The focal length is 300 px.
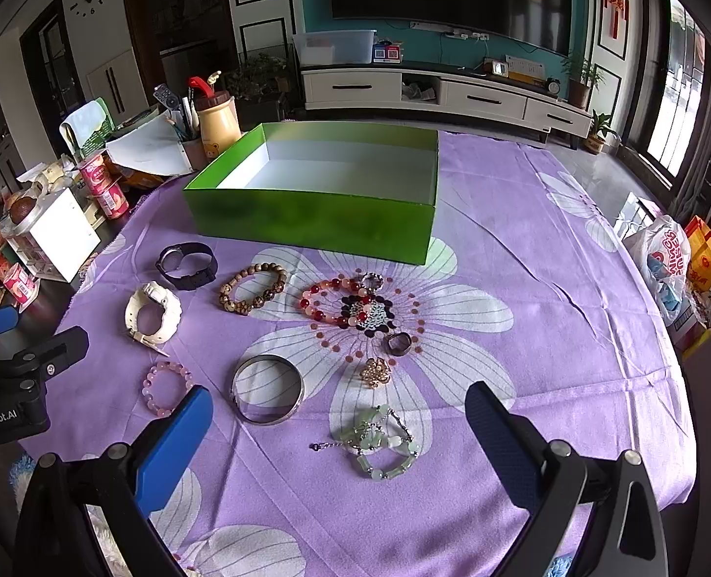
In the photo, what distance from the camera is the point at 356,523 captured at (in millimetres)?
156

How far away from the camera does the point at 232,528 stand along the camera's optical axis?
0.15 metres

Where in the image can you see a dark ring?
(397, 344)

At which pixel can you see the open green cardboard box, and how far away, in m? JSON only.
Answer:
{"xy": [315, 222], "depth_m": 0.291}

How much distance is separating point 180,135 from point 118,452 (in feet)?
1.85

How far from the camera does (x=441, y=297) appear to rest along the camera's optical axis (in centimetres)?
27.9

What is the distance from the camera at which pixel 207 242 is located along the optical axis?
339 millimetres

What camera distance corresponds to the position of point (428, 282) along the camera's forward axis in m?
0.29

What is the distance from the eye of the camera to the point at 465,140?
529mm

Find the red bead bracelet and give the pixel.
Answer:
(327, 300)

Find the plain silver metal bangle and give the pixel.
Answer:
(267, 389)

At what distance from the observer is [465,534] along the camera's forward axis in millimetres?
144

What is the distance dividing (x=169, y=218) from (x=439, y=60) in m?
2.10

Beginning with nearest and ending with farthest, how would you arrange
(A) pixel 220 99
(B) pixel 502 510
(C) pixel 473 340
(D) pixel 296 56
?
(B) pixel 502 510, (C) pixel 473 340, (A) pixel 220 99, (D) pixel 296 56

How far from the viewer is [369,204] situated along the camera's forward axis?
260 millimetres

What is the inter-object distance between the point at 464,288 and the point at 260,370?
0.20 metres

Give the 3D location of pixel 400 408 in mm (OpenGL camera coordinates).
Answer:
(35, -89, -211)

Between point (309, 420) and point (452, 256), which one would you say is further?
point (452, 256)

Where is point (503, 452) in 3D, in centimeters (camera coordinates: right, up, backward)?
(4.6, -4.9, -7.4)

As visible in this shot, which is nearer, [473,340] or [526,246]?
[473,340]

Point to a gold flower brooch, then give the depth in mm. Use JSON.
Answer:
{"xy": [376, 372], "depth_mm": 218}

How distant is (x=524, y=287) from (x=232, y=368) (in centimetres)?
29.6
